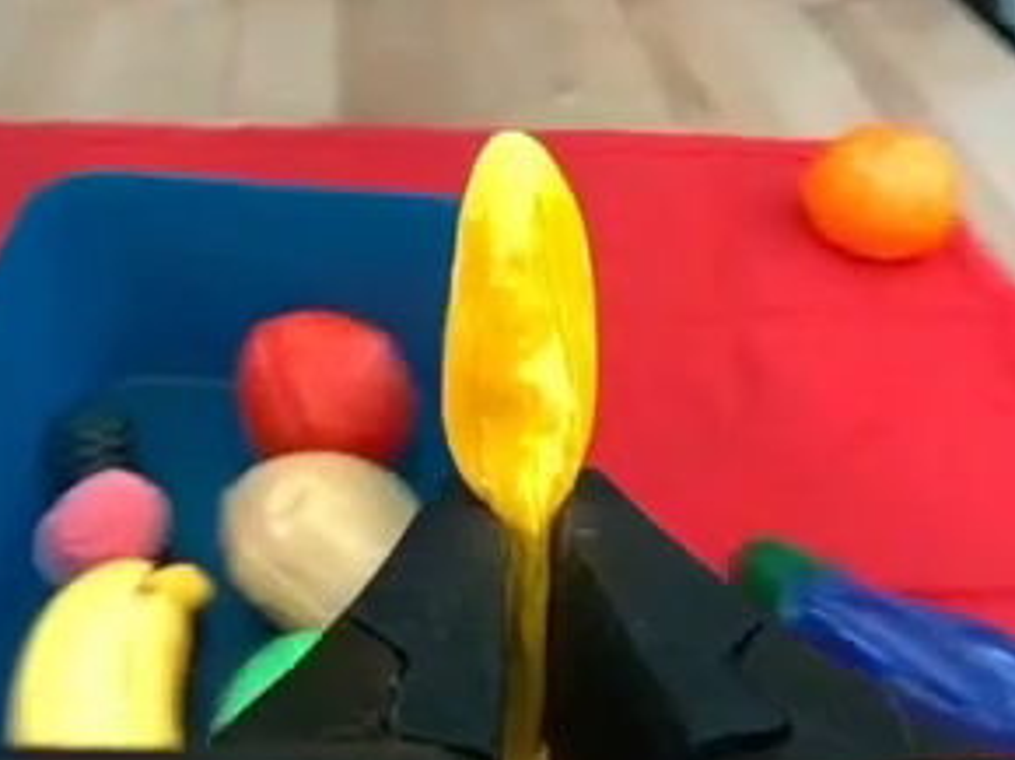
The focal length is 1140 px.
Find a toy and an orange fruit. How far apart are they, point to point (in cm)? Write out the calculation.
Toy: pixel (99, 684), depth: about 21.5 cm
Orange fruit: pixel (883, 173), depth: about 38.6 cm
Gap in the image plane: about 25.1 cm
Depth gap = 38.6 - 21.5 = 17.1 cm
Straight-line distance = sqrt(gap in the image plane^2 + depth gap^2) = sqrt(25.1^2 + 17.1^2) = 30.4 cm
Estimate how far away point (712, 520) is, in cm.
30.1
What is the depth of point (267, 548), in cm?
24.8
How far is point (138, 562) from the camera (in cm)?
25.3
